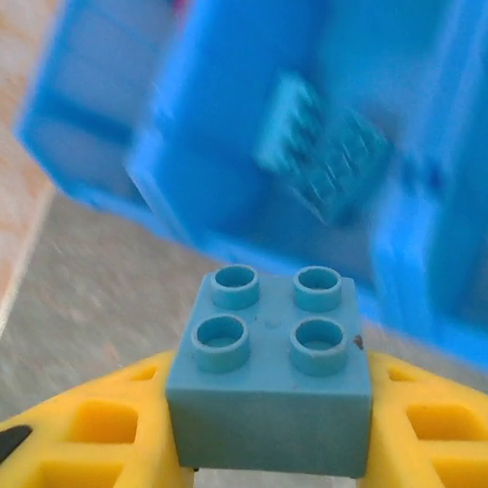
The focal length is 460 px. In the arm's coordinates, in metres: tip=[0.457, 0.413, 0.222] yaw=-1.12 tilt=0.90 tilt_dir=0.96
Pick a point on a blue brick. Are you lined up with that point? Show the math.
Blue brick: at (270, 389)
Spot straight below the gripper: (440, 359)
Gap right in the picture: about 0.012 m (measured in the arm's xy plane; from this camera angle, the point appears left of the landing spot)
Gap up in the picture: about 0.000 m
Picture right, in the arm's axes = (cos(yaw), sin(yaw)) = (cos(-1.12), sin(-1.12)) = (0.436, -0.900)
Picture up, in the arm's axes = (-sin(yaw), cos(yaw)) = (0.900, 0.436)
Move = gap right * picture right + gap up * picture up = 0.012 * (0.436, -0.900) + 0.000 * (0.900, 0.436) = (0.005, -0.011) m
New position = tip + move = (0.457, 0.413) + (0.005, -0.011) = (0.462, 0.402) m
Distance to move = sqrt(0.005^2 + (-0.011)^2) = 0.012 m
Lined up (within 0.02 m)? 0.012 < 0.02, so yes
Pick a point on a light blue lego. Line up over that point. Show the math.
Light blue lego: at (293, 124)
Spot straight below the gripper: (440, 359)
Gap right in the picture: about -0.085 m
Gap up in the picture: about 0.150 m
Picture right, in the arm's axes = (cos(yaw), sin(yaw)) = (cos(-1.12), sin(-1.12)) = (0.436, -0.900)
Picture up, in the arm's axes = (-sin(yaw), cos(yaw)) = (0.900, 0.436)
Move = gap right * picture right + gap up * picture up = -0.085 * (0.436, -0.900) + 0.150 * (0.900, 0.436) = (0.098, 0.142) m
New position = tip + move = (0.457, 0.413) + (0.098, 0.142) = (0.555, 0.555) m
Distance to move = sqrt(0.098^2 + 0.142^2) = 0.173 m
Already lined up (within 0.02 m)? 0.173 >= 0.02, so no
